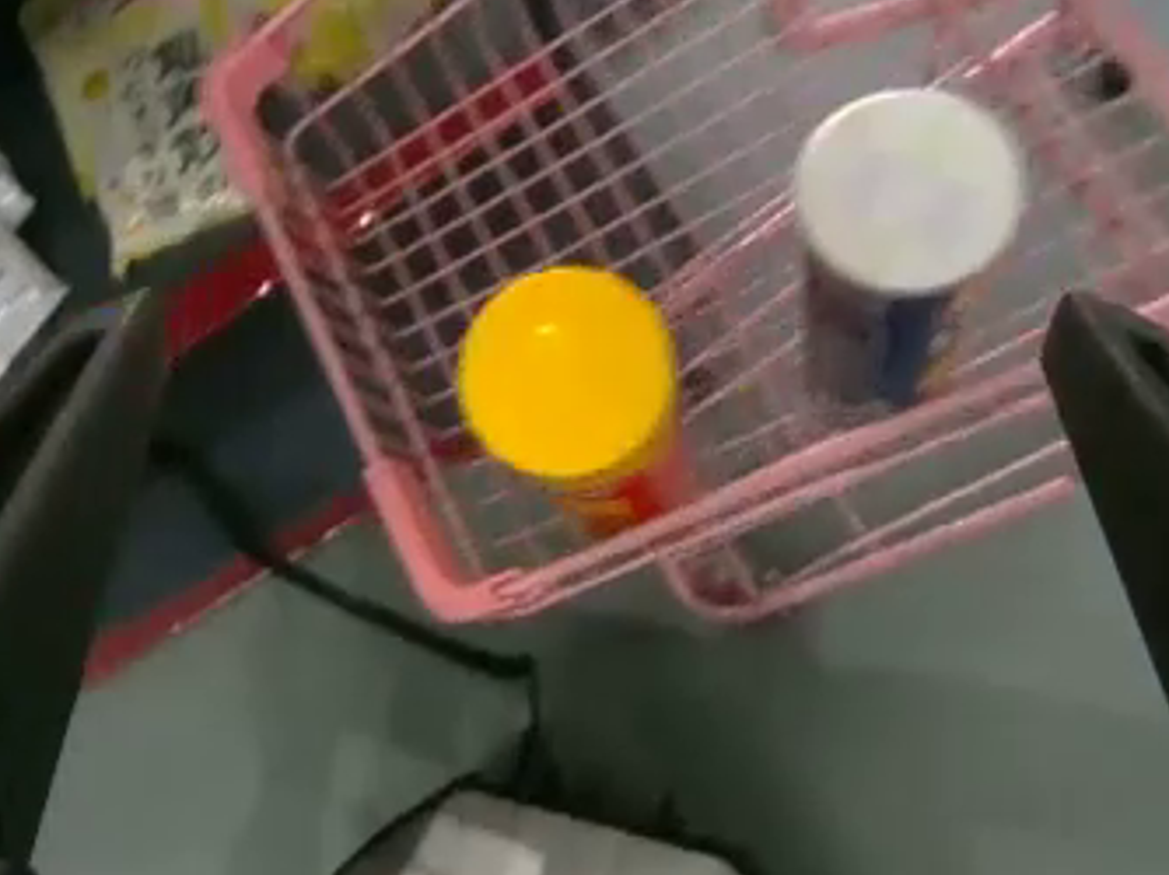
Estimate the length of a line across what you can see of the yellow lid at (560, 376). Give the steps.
True size ~ 6.7 cm
Edge pixels: (460, 376), (673, 376)
Apparent size = 673 - 460 = 213 px
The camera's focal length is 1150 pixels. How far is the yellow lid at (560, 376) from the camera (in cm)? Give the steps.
Distance from the camera = focal length * true size / apparent size = 1150 * 6.7 / 213 = 36.2 cm
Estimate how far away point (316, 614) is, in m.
1.229
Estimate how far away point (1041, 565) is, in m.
0.978
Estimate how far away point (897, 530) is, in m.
0.999
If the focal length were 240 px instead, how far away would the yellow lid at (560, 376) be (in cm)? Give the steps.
Distance from the camera = focal length * true size / apparent size = 240 * 6.7 / 213 = 7.5 cm
